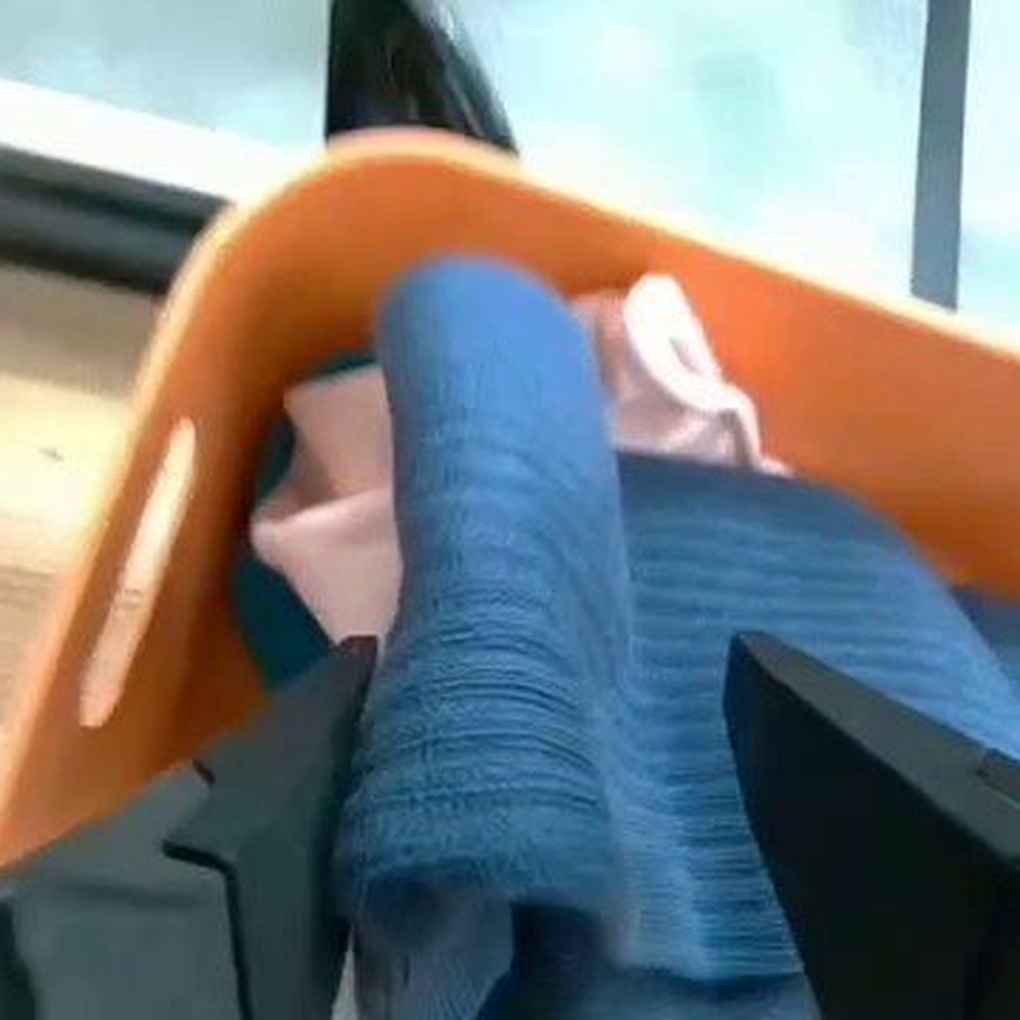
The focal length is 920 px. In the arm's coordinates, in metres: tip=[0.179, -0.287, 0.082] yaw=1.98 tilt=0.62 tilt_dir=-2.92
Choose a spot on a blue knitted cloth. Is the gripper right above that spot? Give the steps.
Blue knitted cloth: pixel (508, 485)
Going straight down, the gripper lands at: (571, 665)
Offset right in the picture ~ -0.009 m
Offset up in the picture ~ 0.020 m
Picture right, in the arm's axes = (cos(yaw), sin(yaw)) = (cos(1.98), sin(1.98)) = (-0.398, 0.917)
Picture up, in the arm's axes = (-sin(yaw), cos(yaw)) = (-0.917, -0.398)
Move = offset right * picture right + offset up * picture up = -0.009 * (-0.398, 0.917) + 0.020 * (-0.917, -0.398) = (-0.015, -0.016) m
Target = tip + move = (0.179, -0.287) + (-0.015, -0.016) = (0.164, -0.303) m
Length of the move = sqrt((-0.015)**2 + (-0.016)**2) = 0.022 m
Lined up (within 0.02 m)? 0.022 >= 0.02, so no
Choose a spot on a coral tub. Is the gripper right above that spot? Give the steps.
Coral tub: pixel (140, 539)
Going straight down, the gripper lands at: (571, 665)
Offset right in the picture ~ -0.057 m
Offset up in the picture ~ 0.019 m
Picture right, in the arm's axes = (cos(yaw), sin(yaw)) = (cos(1.98), sin(1.98)) = (-0.398, 0.917)
Picture up, in the arm's axes = (-sin(yaw), cos(yaw)) = (-0.917, -0.398)
Move = offset right * picture right + offset up * picture up = -0.057 * (-0.398, 0.917) + 0.019 * (-0.917, -0.398) = (0.005, -0.060) m
Target = tip + move = (0.179, -0.287) + (0.005, -0.060) = (0.184, -0.347) m
Length of the move = sqrt(0.005**2 + (-0.060)**2) = 0.060 m
Lined up (within 0.02 m)? 0.060 >= 0.02, so no
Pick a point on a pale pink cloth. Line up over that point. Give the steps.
Pale pink cloth: pixel (675, 358)
Going straight down, the gripper lands at: (571, 665)
Offset right in the picture ~ 0.024 m
Offset up in the picture ~ 0.050 m
Picture right, in the arm's axes = (cos(yaw), sin(yaw)) = (cos(1.98), sin(1.98)) = (-0.398, 0.917)
Picture up, in the arm's axes = (-sin(yaw), cos(yaw)) = (-0.917, -0.398)
Move = offset right * picture right + offset up * picture up = 0.024 * (-0.398, 0.917) + 0.050 * (-0.917, -0.398) = (-0.055, 0.002) m
Target = tip + move = (0.179, -0.287) + (-0.055, 0.002) = (0.124, -0.285) m
Length of the move = sqrt((-0.055)**2 + 0.002**2) = 0.055 m
Already lined up (within 0.02 m)? 0.055 >= 0.02, so no
